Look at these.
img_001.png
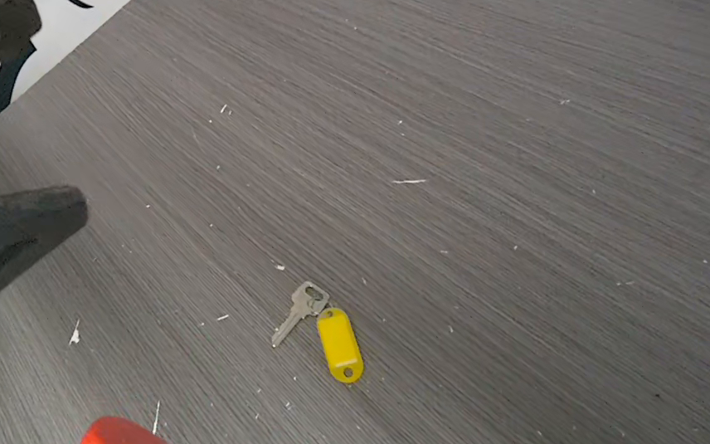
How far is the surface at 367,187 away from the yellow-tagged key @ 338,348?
About 12.8 centimetres.
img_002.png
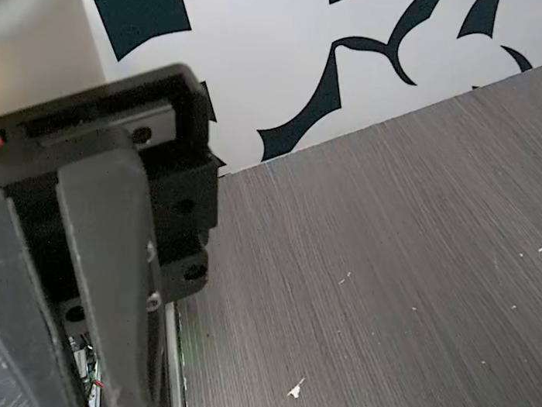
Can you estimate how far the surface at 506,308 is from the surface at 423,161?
About 20.3 centimetres.
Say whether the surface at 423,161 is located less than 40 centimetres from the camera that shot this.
Nope.
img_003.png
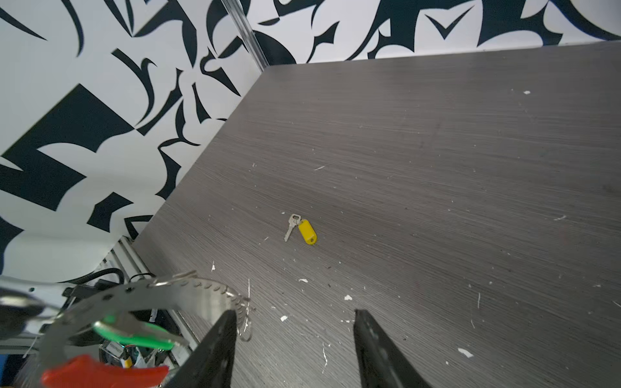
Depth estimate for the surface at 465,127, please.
About 36.9 centimetres.
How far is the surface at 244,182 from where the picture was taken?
About 53.9 centimetres.
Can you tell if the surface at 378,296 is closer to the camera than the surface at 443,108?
Yep.
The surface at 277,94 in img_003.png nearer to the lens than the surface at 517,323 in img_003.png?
Nope.
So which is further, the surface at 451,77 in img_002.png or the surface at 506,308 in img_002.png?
The surface at 451,77 in img_002.png.
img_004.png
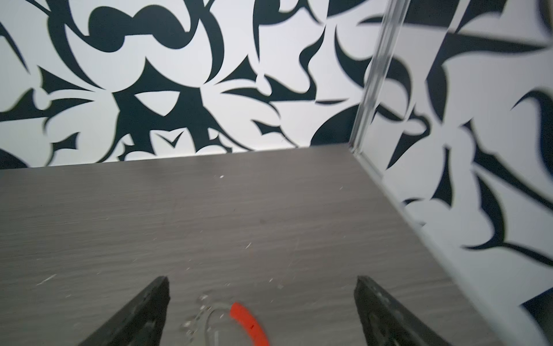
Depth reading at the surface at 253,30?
About 46.6 centimetres.
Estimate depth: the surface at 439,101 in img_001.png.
About 51.2 centimetres.
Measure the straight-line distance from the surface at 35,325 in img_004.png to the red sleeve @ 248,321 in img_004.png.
About 30.6 centimetres.
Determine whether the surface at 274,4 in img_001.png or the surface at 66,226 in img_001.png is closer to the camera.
The surface at 66,226 in img_001.png.
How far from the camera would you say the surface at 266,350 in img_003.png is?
About 32.7 centimetres.
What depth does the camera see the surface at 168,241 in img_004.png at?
About 37.3 centimetres.
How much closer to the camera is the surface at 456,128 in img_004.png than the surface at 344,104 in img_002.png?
41.9 centimetres.
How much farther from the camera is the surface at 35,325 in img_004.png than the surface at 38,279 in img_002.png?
17.0 centimetres.
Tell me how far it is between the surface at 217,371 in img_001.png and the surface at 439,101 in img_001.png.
About 27.6 centimetres.
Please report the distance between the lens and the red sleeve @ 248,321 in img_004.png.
About 27.5 centimetres.
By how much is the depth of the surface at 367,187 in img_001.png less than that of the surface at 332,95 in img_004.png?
10.3 centimetres.
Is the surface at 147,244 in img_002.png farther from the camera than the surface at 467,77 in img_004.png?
Nope.
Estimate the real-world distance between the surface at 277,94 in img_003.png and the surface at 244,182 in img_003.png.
About 31.4 centimetres.
